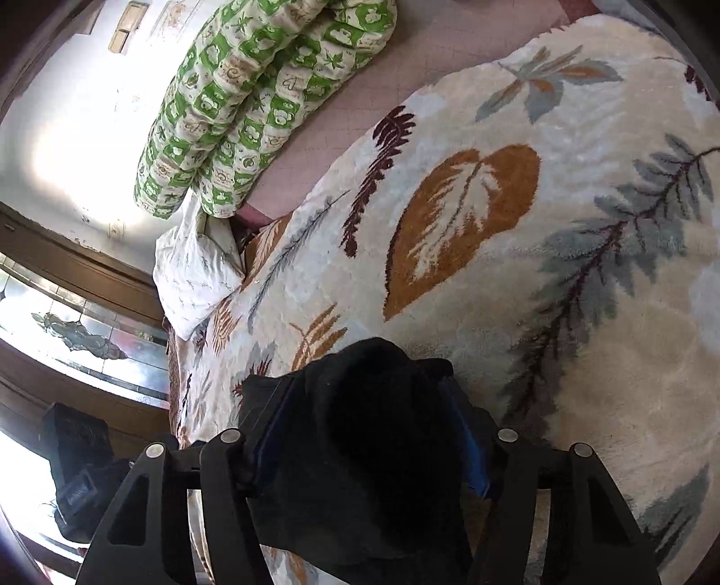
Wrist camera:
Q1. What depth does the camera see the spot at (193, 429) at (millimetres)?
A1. Approximately 479 mm

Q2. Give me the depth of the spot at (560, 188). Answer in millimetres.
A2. Approximately 126 mm

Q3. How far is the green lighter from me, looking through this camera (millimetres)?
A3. The camera can't see the green lighter from here.

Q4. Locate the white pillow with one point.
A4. (198, 270)

